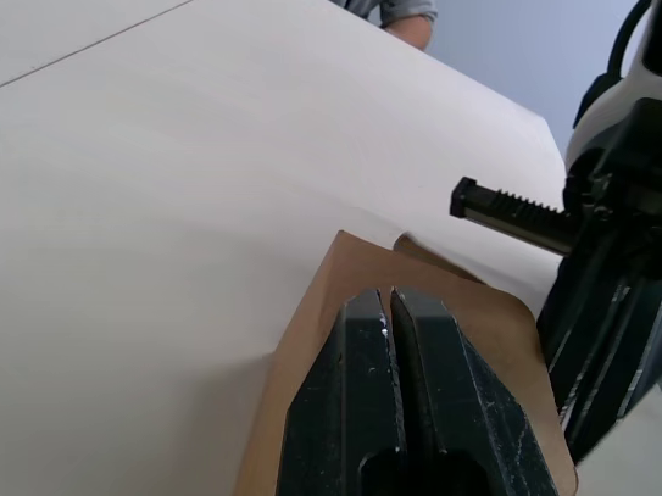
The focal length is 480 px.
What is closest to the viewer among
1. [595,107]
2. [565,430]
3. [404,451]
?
[404,451]

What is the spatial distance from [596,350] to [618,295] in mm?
15

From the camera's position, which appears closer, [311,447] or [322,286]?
[311,447]

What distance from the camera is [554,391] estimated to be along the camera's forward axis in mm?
104

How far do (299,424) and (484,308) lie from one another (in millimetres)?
65

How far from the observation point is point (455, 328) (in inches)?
2.80

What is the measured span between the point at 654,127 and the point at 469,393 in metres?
0.096

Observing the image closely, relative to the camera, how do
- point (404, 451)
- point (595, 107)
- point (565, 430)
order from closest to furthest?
point (404, 451), point (565, 430), point (595, 107)

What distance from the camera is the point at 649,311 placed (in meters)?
0.108

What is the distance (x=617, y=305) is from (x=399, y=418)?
77 mm

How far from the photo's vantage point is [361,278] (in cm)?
11.4

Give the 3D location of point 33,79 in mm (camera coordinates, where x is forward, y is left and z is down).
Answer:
(214, 131, -74)

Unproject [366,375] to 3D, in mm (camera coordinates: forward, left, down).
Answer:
(65, -5, 17)

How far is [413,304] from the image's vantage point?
0.081 m

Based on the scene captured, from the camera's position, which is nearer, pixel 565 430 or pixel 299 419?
pixel 299 419

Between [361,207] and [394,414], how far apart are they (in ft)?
0.634

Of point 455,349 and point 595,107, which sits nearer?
point 455,349

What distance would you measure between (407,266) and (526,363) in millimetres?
35

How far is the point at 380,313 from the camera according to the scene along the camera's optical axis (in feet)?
0.257

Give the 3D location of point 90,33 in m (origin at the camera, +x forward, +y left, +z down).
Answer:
(0.263, 0.130, -0.116)

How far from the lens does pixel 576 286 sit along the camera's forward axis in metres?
0.115

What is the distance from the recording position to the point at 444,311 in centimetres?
7.6

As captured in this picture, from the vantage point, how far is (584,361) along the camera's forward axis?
0.347 feet
